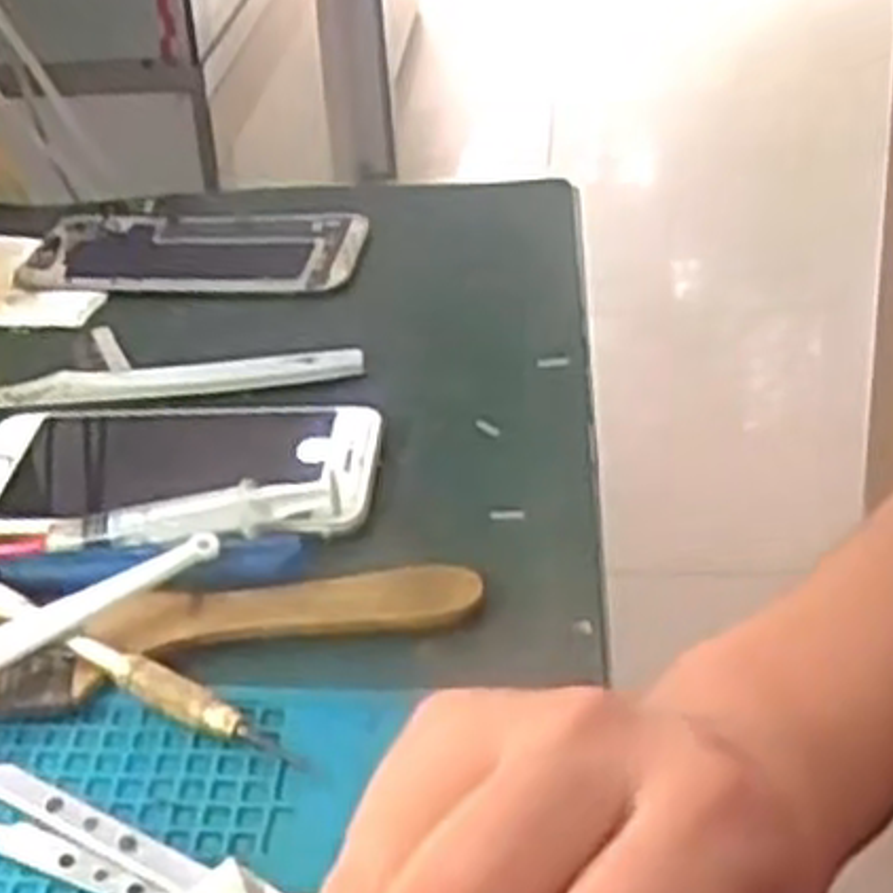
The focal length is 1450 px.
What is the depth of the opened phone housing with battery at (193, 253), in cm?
64.4
